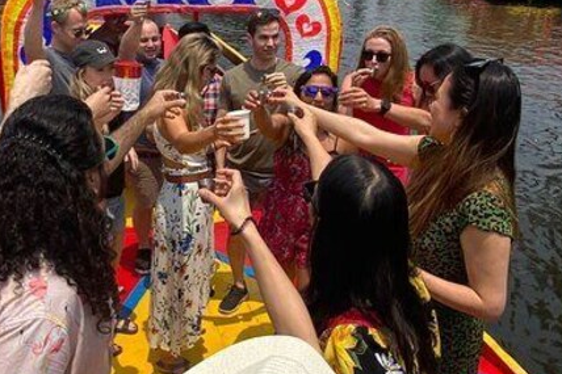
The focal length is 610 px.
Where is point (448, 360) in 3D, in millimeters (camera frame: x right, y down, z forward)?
(591, 626, 2403)

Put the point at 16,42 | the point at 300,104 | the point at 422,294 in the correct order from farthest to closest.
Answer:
the point at 16,42, the point at 300,104, the point at 422,294

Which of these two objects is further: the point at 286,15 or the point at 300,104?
the point at 286,15

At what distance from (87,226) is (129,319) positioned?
257 centimetres

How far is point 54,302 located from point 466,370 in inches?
65.9

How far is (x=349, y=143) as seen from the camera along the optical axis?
328cm

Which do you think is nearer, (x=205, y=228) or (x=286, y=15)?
(x=205, y=228)

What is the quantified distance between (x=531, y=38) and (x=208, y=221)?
21525 millimetres

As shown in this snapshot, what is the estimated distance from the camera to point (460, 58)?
2.95m

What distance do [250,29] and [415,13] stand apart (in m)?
25.3

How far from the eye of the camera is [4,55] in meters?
4.34

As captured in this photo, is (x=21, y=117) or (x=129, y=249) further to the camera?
(x=129, y=249)

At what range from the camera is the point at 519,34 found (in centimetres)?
2282

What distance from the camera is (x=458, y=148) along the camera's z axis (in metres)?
2.22

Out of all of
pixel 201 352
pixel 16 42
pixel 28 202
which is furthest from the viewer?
pixel 16 42

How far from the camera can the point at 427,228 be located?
7.42 ft

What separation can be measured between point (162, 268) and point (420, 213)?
1458 millimetres

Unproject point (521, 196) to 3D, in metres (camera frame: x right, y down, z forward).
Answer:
(3.38, 0.10, 9.51)

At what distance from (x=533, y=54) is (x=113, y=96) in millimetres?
19582

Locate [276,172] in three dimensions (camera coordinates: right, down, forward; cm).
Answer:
(-4, -8, 346)

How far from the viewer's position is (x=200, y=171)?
122 inches

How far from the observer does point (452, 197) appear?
2.20m

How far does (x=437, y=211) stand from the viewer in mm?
2247
